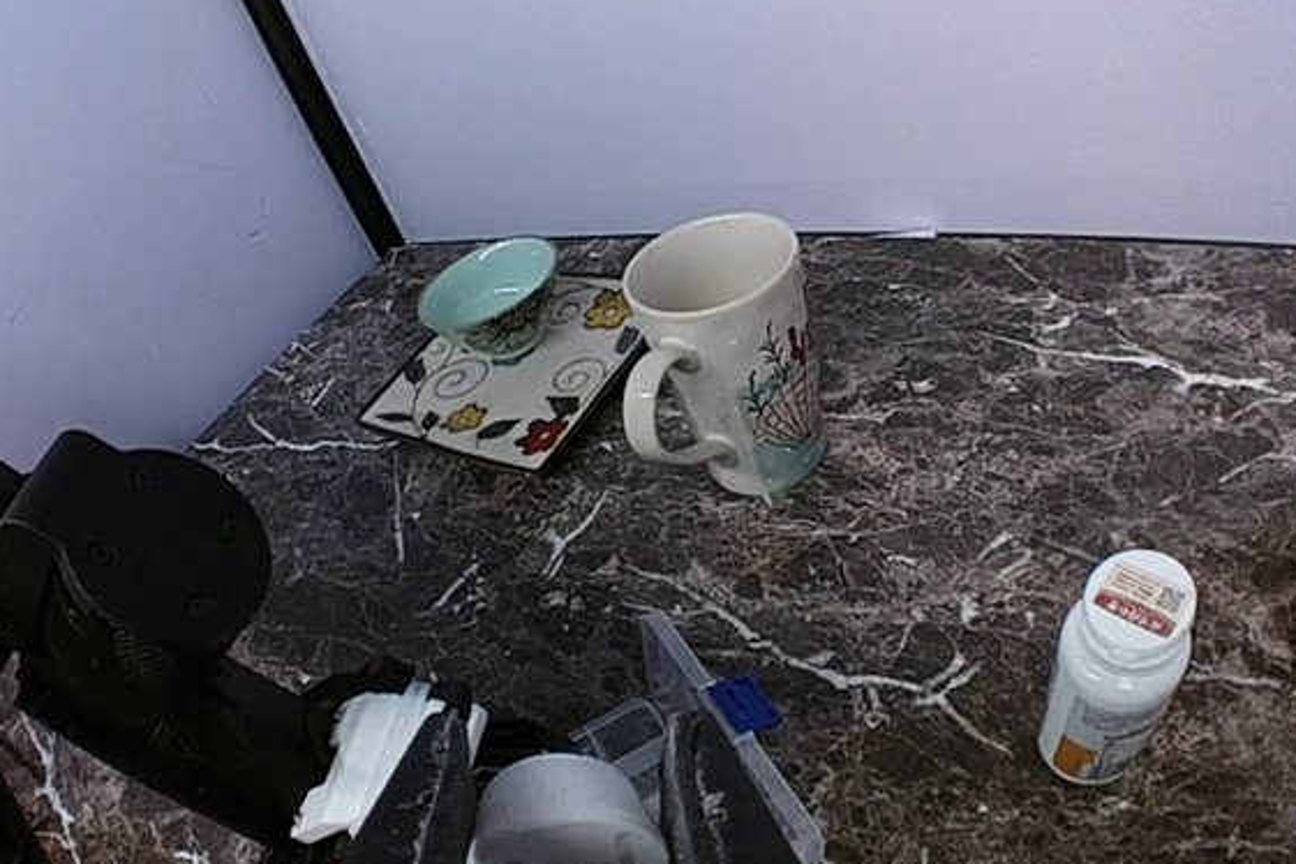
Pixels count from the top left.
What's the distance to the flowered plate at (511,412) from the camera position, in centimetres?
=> 57.6
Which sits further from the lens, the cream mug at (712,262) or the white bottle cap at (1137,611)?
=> cream mug
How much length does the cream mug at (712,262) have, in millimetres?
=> 154
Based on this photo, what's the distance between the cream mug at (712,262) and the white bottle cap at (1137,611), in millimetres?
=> 285
